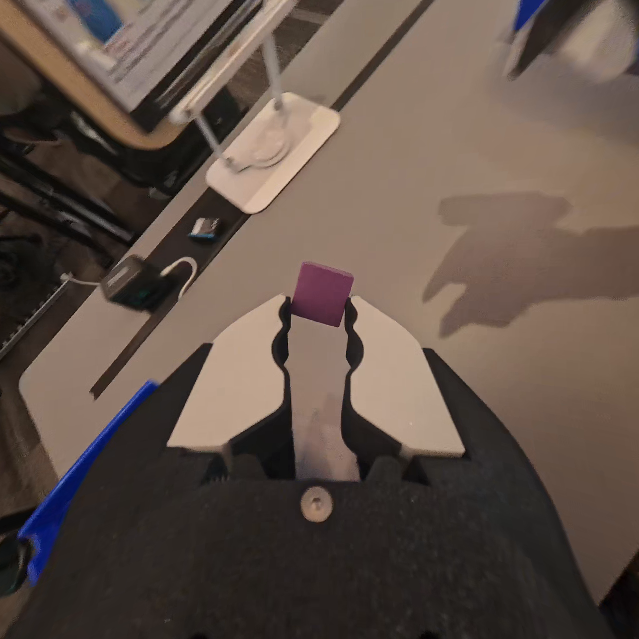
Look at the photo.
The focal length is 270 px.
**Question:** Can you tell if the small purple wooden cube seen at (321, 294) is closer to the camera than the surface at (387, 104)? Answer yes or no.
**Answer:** yes

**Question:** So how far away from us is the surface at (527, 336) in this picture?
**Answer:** approx. 293 mm

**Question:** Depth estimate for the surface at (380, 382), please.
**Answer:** approx. 80 mm

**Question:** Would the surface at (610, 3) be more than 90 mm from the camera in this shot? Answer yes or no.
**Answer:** yes

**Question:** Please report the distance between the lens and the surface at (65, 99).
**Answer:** approx. 730 mm

